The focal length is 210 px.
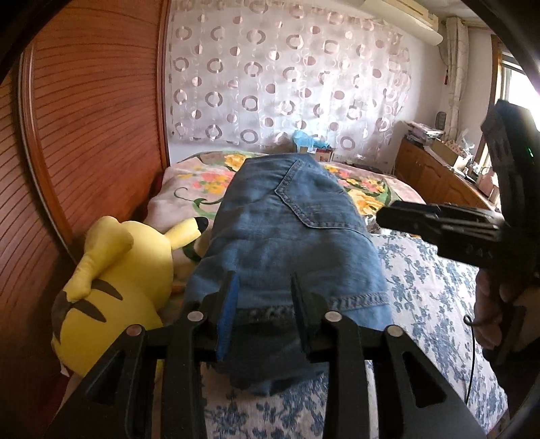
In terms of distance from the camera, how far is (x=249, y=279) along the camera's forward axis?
0.147 meters

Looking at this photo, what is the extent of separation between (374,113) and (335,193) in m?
1.931

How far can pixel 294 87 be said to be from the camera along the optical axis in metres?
1.449

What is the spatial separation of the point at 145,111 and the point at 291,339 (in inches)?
35.66

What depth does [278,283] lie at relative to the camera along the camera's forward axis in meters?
0.144

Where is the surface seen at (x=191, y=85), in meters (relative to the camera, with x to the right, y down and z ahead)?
(-0.609, -1.204, 1.380)

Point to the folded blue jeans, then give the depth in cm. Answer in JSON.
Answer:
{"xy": [287, 236], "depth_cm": 17.9}

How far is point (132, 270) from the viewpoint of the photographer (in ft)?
1.064

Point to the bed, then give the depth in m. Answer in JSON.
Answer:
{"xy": [438, 297], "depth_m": 0.241}

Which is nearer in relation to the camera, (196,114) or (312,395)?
(312,395)

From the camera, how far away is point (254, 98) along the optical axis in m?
1.502

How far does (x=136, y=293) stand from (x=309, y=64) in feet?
6.160

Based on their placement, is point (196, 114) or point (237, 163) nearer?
point (237, 163)

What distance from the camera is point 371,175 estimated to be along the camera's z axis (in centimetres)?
121.0

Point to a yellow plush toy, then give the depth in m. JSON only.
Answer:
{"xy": [124, 270], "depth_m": 0.314}

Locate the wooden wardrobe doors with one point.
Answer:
(84, 134)

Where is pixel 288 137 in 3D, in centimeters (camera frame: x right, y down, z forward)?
(21.0, -81.8, 174.2)

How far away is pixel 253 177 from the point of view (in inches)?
9.36

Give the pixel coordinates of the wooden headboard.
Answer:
(94, 118)

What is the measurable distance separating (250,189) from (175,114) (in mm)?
1799

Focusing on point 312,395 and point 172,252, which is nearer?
point 312,395

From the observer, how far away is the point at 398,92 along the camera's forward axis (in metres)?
1.372
